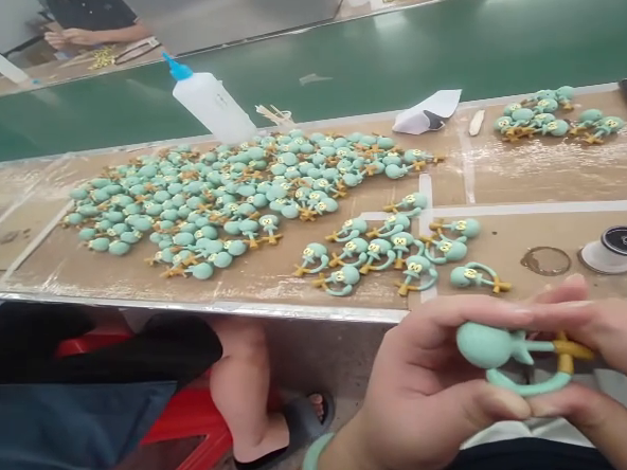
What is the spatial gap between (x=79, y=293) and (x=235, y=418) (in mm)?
523

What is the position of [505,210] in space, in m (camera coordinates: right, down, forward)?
(0.213, -0.036, 0.345)

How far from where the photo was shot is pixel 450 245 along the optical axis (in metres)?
0.330

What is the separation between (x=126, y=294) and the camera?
0.499 meters

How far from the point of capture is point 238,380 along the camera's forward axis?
74.9 centimetres

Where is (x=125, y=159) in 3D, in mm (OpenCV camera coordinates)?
(-388, -215, 739)

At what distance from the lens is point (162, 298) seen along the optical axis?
46.5cm

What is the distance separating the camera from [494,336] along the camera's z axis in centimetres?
13.2

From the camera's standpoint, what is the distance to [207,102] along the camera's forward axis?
0.516 meters

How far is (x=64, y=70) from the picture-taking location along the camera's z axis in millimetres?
1532

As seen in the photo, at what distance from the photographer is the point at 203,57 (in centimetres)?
111.1

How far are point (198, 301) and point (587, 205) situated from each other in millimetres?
464

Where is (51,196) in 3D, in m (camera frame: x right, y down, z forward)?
(-0.529, -0.112, 0.752)

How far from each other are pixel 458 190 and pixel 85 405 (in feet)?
2.232

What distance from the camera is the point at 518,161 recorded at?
0.379 meters

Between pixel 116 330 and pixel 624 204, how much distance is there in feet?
3.876
